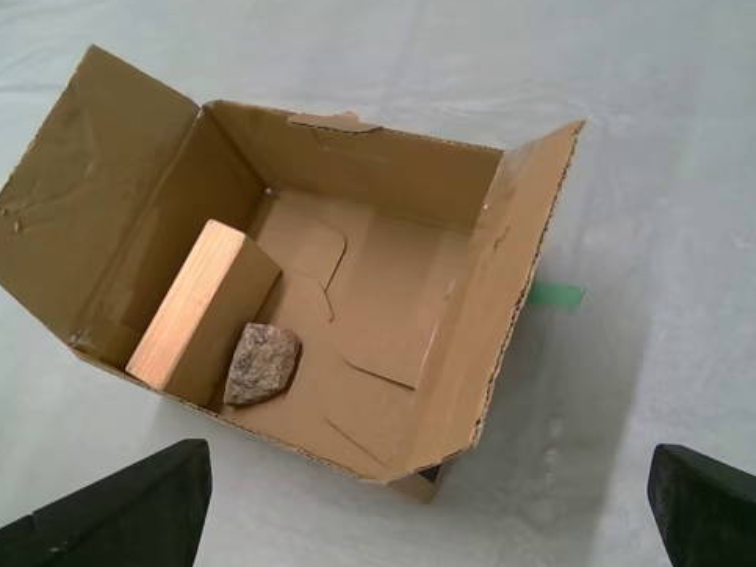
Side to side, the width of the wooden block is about 59 mm.
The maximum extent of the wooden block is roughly 122 mm.
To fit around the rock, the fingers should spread 44 mm.
